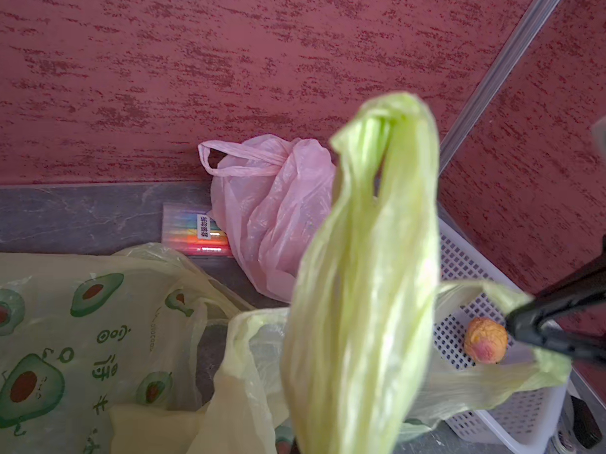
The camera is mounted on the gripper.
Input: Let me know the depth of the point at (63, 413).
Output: Around 33.4cm.
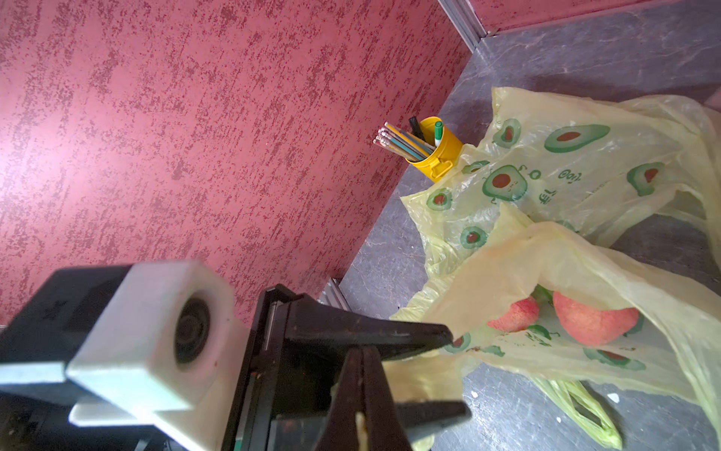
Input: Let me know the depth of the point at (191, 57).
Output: Around 44.4cm.
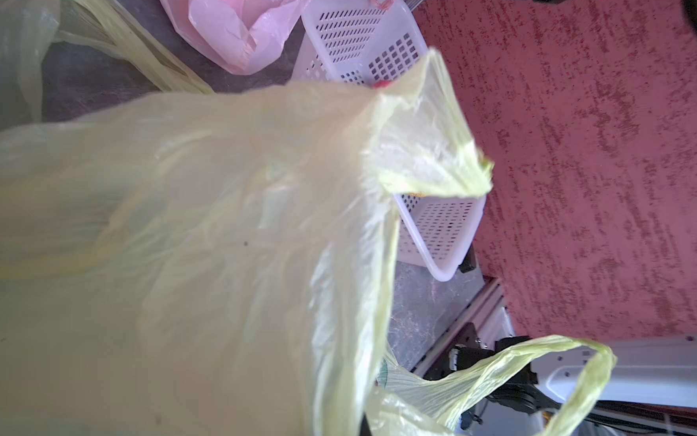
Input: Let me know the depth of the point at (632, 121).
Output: Around 51.9cm.
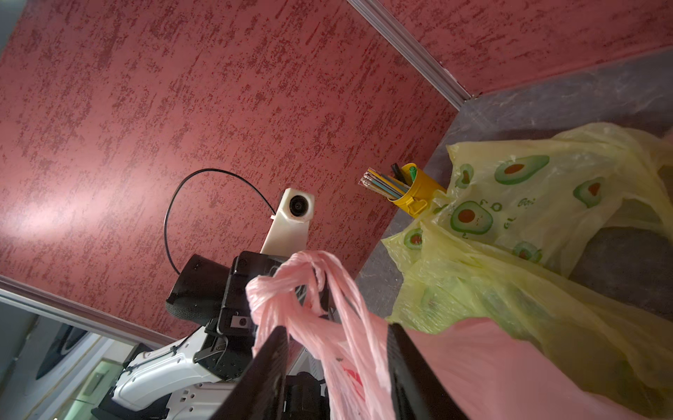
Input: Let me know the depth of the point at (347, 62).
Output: Around 62.8cm.
